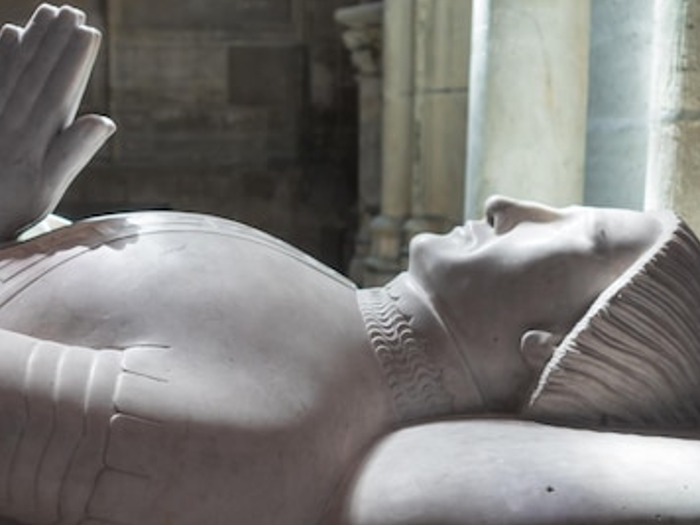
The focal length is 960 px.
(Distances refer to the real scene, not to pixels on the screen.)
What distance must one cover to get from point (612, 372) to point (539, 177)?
1922 millimetres

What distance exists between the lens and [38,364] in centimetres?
138

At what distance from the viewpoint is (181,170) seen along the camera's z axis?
24.9 feet

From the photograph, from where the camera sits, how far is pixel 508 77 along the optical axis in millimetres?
3559

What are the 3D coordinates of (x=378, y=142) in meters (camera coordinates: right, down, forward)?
(0.19, -0.79, 6.40)

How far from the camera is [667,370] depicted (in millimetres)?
1681

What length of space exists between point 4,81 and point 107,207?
162 inches

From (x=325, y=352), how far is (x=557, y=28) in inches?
89.1

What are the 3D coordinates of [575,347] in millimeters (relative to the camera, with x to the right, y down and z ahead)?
(375, 141, 1654)

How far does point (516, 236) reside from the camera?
5.74 ft

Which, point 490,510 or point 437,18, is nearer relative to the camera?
point 490,510

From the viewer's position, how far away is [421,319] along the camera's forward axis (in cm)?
174

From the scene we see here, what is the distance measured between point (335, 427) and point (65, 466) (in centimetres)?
44

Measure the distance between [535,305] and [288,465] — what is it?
0.52m

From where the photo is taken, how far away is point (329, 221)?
7567 mm

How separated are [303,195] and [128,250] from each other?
599cm

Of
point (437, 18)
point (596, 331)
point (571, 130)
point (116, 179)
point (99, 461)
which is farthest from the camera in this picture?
point (116, 179)

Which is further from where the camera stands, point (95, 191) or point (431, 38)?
point (95, 191)

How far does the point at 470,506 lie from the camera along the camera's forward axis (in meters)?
1.45

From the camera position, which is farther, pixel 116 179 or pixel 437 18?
pixel 116 179

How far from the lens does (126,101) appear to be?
297 inches

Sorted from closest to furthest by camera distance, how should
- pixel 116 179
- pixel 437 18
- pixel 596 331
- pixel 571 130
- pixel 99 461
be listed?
pixel 99 461 < pixel 596 331 < pixel 571 130 < pixel 437 18 < pixel 116 179

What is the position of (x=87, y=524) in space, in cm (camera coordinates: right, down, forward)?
(-38, 38, 139)
